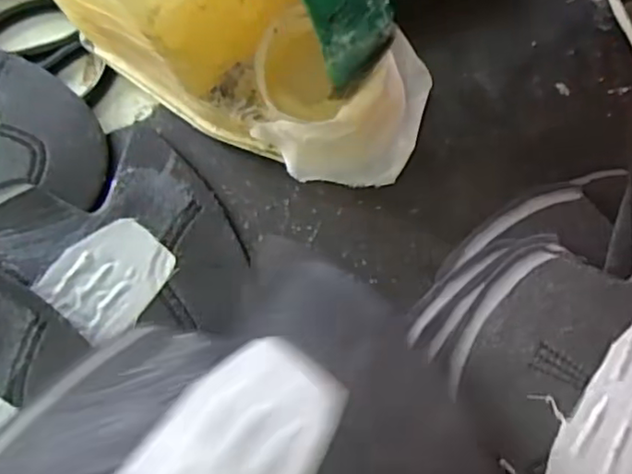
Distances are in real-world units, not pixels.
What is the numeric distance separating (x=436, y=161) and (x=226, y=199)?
0.121 m

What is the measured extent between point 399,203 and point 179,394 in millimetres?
158

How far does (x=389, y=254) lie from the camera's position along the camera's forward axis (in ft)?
1.115

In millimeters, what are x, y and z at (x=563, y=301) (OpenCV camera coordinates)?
(109, 28, 265)

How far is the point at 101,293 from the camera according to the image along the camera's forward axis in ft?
1.165

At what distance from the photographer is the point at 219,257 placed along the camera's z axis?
0.354 m

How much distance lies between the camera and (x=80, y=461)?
22.7 centimetres

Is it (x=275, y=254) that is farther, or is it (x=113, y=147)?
(x=113, y=147)

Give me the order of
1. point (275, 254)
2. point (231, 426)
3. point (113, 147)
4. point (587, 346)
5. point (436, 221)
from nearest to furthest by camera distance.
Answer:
point (231, 426), point (587, 346), point (275, 254), point (436, 221), point (113, 147)

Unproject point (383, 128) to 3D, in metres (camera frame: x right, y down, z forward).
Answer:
(0.038, -0.059, 0.332)

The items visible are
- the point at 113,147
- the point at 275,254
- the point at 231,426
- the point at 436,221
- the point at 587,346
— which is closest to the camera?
the point at 231,426

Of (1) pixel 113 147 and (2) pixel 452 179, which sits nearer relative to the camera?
(2) pixel 452 179

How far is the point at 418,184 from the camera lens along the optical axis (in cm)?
34.7

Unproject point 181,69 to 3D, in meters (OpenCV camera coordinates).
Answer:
(-0.067, -0.087, 0.327)

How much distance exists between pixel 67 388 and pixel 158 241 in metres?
0.119

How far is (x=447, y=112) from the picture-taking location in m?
0.357

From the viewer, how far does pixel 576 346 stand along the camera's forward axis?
0.845 feet

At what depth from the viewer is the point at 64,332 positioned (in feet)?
1.111

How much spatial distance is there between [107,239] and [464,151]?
201mm

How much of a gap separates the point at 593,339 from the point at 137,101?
1.017ft

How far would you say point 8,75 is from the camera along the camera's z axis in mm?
412

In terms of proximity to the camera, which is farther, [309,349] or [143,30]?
[143,30]

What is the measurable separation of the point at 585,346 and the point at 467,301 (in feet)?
0.187
